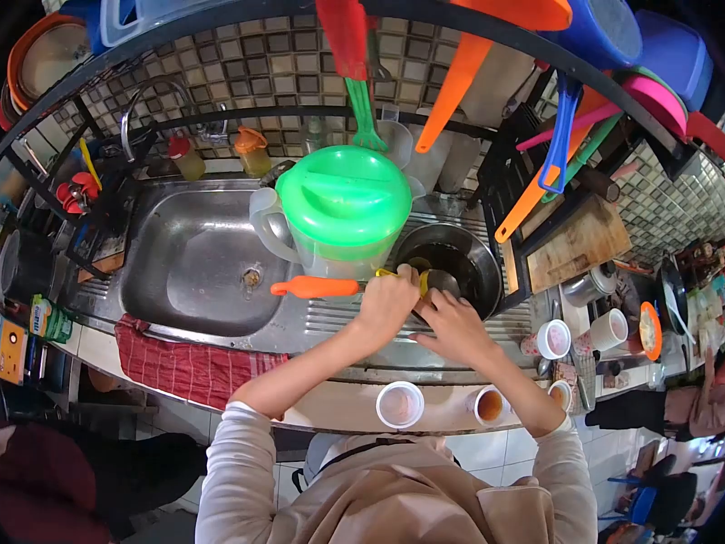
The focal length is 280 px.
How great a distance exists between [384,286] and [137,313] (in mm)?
611

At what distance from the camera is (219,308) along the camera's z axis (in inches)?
24.44

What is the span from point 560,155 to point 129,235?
2.859 ft

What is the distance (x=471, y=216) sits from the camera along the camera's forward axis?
639 mm

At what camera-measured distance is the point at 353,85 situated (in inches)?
18.06

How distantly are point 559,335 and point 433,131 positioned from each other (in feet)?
1.529

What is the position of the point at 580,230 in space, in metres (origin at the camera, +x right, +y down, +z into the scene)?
(0.342, -0.067, 0.334)

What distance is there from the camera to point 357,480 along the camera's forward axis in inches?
8.82

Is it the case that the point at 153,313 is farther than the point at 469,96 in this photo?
Yes

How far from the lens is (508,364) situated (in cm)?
31.5

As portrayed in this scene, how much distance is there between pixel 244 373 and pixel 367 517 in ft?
1.176

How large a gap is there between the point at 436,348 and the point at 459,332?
0.132 ft

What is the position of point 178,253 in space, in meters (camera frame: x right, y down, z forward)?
(-0.514, -0.055, 0.659)

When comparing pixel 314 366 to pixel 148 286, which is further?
pixel 148 286

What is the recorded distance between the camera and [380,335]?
0.324 metres

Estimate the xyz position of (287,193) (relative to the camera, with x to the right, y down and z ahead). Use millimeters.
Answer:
(-88, -93, 311)

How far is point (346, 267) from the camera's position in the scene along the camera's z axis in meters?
0.387

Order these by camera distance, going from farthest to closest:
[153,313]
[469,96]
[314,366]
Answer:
[153,313] → [469,96] → [314,366]

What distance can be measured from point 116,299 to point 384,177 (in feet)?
2.240

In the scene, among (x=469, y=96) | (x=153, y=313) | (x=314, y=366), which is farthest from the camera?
(x=153, y=313)

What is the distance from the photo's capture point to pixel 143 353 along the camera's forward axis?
1.405ft

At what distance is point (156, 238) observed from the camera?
2.108 feet

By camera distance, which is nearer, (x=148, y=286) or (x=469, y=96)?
(x=469, y=96)
